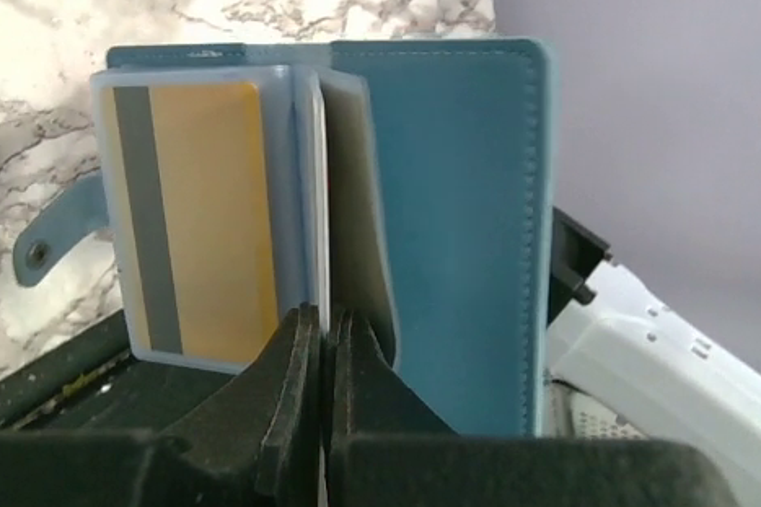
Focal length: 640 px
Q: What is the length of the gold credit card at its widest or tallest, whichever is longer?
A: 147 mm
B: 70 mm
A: B
